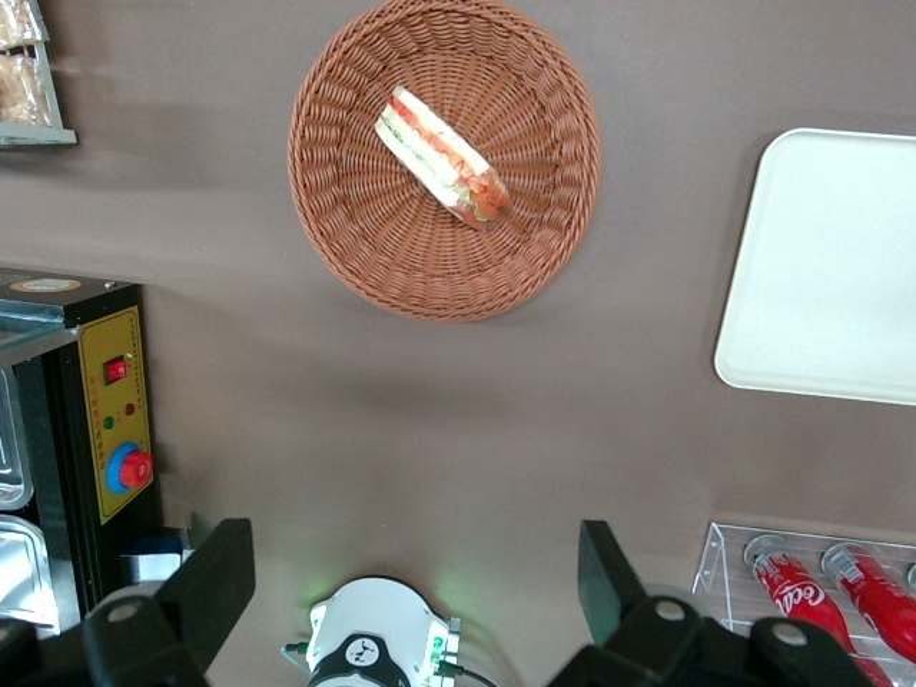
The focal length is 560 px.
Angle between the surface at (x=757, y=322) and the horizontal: 1 deg
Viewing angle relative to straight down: 18 deg
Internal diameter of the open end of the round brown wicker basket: 279 mm
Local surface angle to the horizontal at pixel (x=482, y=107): 2 deg
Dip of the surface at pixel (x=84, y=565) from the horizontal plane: 36 deg
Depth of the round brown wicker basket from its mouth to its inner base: 46 mm
